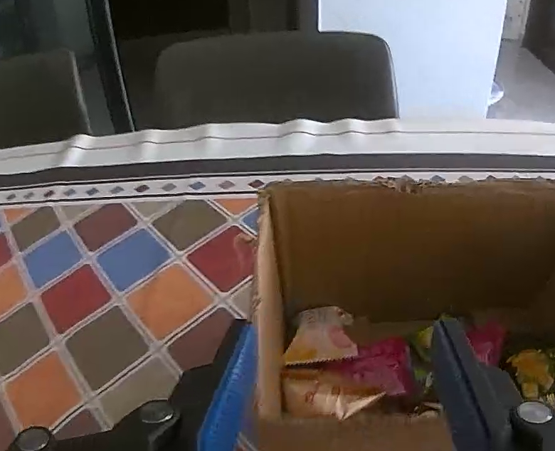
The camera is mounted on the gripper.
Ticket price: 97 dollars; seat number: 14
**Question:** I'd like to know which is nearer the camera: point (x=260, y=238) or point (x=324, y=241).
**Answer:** Point (x=260, y=238).

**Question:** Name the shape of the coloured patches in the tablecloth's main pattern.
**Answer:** The coloured patches are diamond-shaped.

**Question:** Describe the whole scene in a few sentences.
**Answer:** An open cardboard box holding several colourful wrapped packets sits on a table covered with a multicoloured diamond-patterned cloth. Dark gripper fingers, one with a blue strip, reach in from the bottom of the view. Behind the table are dark chairs and a pale wall or panel.

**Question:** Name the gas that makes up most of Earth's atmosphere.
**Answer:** Nitrogen makes up most of Earth's atmosphere.

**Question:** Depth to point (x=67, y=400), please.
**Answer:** 32.0cm.

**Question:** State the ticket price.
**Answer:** 97 dollars

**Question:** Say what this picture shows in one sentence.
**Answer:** A gripper is positioned at an open cardboard box of colourful wrapped packets on a patterned tabletop.

